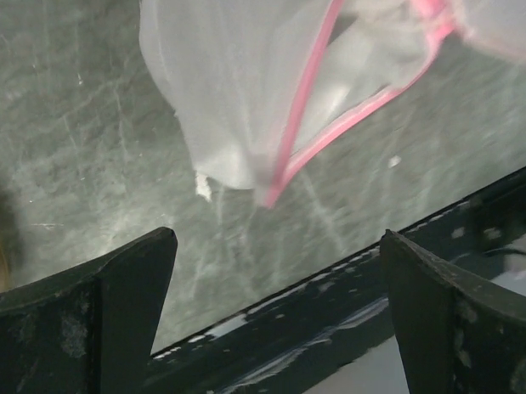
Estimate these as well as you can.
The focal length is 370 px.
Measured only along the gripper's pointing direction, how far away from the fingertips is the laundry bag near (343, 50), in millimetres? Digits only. 160
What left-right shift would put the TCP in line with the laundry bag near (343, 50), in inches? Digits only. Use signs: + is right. +1.6
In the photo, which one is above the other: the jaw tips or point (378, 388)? the jaw tips
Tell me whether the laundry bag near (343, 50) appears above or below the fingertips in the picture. above
